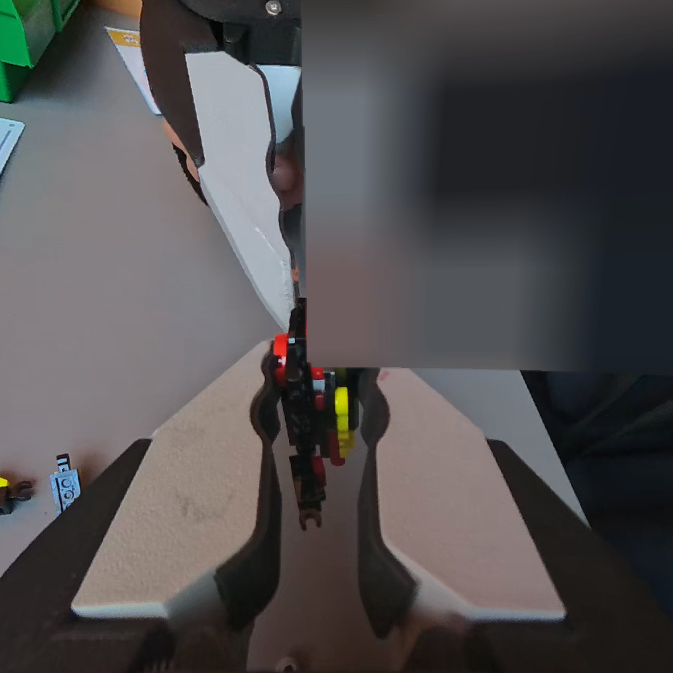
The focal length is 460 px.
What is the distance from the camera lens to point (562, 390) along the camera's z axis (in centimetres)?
30.9

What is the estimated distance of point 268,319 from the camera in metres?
0.24

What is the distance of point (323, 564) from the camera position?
16.2 cm

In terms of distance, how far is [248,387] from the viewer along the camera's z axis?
108mm

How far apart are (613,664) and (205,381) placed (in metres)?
0.18

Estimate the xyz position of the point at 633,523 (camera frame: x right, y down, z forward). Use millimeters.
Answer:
(157, 102, 239)

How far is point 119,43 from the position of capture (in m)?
0.39

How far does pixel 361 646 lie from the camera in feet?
0.48

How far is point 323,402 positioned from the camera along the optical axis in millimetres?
128

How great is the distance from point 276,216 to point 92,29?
0.36 metres

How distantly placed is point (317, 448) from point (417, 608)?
0.07 m

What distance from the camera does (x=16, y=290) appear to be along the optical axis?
0.672ft

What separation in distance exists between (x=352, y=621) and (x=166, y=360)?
132 millimetres

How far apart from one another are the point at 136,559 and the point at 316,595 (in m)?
0.11

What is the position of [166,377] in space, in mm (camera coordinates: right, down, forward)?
(-75, 19, 197)

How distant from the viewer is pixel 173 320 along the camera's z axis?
22.0cm

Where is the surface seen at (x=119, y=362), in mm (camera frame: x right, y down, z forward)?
(-95, 13, 195)
